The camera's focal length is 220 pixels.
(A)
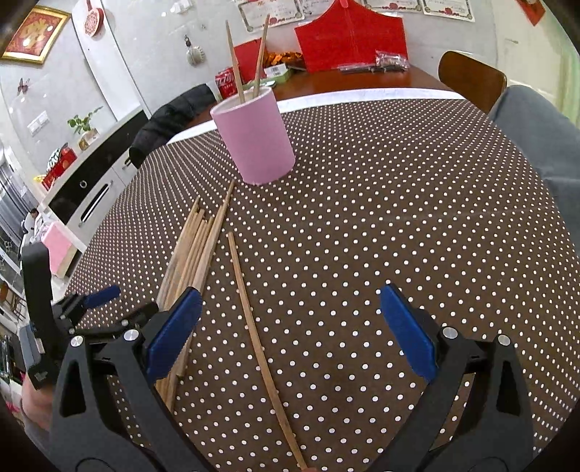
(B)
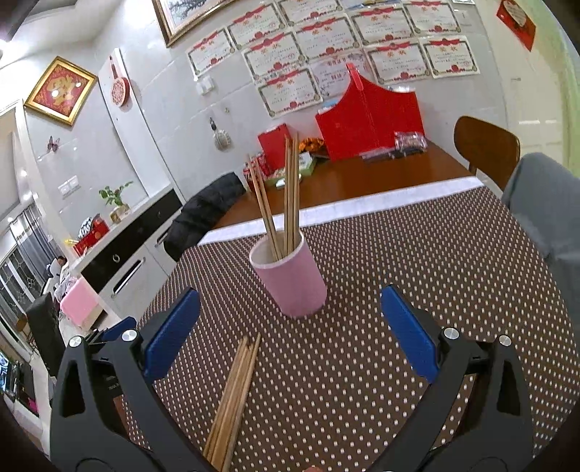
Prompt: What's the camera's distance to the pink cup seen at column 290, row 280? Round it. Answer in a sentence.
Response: The camera is separated from the pink cup seen at column 290, row 280 by 11 inches.

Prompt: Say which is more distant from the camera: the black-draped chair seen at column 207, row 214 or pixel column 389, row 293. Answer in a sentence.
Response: Seen from the camera, of the black-draped chair seen at column 207, row 214 and pixel column 389, row 293 the further one is the black-draped chair seen at column 207, row 214.

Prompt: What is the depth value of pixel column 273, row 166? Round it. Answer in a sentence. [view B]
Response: Looking through the camera, pixel column 273, row 166 is about 39 inches away.

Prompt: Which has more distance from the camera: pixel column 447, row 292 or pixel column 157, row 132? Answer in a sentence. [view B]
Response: Comparing how far pixel column 157, row 132 and pixel column 447, row 292 are from the camera, the farther is pixel column 157, row 132.

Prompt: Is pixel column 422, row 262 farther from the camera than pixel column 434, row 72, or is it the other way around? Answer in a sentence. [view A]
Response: In terms of distance to the camera, between pixel column 422, row 262 and pixel column 434, row 72 the larger belongs to pixel column 434, row 72.

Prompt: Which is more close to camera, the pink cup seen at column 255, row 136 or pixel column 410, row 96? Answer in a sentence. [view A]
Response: In the depth comparison of the pink cup seen at column 255, row 136 and pixel column 410, row 96, the closer one is the pink cup seen at column 255, row 136.

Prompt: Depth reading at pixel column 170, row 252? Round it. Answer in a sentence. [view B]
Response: The distance between the lens and pixel column 170, row 252 is 28 inches.

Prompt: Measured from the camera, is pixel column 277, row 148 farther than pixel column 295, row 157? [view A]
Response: no

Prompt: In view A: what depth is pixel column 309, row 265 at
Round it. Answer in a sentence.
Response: Pixel column 309, row 265 has a depth from the camera of 7 inches.

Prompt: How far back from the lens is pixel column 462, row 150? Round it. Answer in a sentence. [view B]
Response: The z-distance from the camera to pixel column 462, row 150 is 26 inches.

